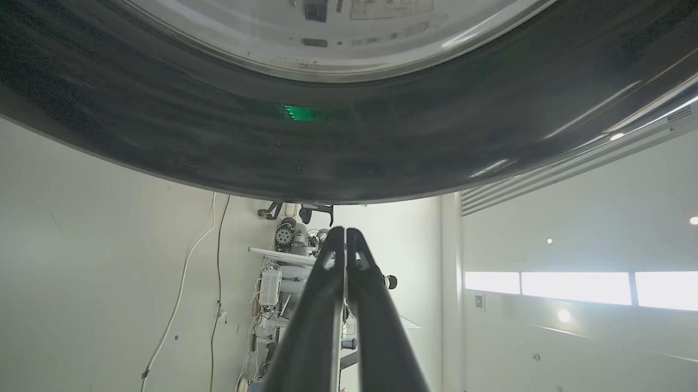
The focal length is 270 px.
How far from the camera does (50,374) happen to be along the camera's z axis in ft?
1.654

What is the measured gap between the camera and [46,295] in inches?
19.71
